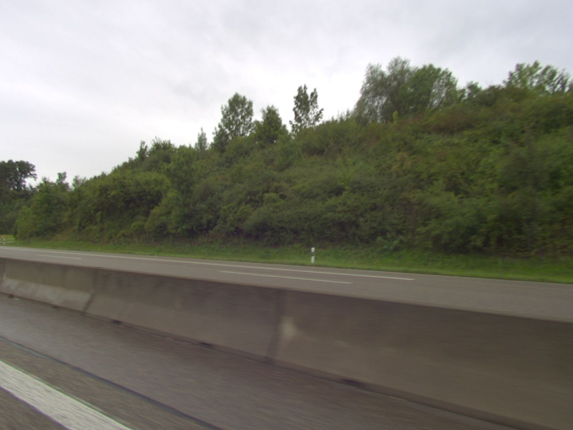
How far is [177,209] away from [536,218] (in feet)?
98.2

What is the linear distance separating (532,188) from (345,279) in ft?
36.7

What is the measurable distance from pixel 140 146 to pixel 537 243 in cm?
6044

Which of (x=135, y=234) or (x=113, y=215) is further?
(x=113, y=215)

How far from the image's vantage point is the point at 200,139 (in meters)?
68.2

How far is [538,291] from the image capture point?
15.0 metres

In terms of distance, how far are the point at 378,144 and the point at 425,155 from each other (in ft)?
14.1

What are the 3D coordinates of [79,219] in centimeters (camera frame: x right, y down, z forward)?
(-2594, 54, 5156)

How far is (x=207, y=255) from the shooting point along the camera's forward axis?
3438 centimetres

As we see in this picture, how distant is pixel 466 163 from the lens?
1220 inches

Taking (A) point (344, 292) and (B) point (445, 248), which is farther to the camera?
(B) point (445, 248)

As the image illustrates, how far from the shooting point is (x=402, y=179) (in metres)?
30.7

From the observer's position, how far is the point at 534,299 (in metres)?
12.0

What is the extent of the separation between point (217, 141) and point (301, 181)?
32296 mm

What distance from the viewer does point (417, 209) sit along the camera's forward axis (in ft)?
93.1

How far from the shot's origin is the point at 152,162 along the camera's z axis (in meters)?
62.2

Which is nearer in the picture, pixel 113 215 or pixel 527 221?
pixel 527 221

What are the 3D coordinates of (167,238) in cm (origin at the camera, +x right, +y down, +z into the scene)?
(-1151, 216, 4070)

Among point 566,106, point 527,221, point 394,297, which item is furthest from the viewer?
point 566,106

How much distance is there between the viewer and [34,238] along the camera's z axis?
58.7 meters

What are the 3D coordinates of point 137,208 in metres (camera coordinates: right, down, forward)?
(-17.20, -0.73, 48.26)

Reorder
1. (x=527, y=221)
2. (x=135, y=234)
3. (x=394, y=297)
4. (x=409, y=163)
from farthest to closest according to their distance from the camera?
(x=135, y=234)
(x=409, y=163)
(x=527, y=221)
(x=394, y=297)

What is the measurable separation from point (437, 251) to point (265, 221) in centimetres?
1218
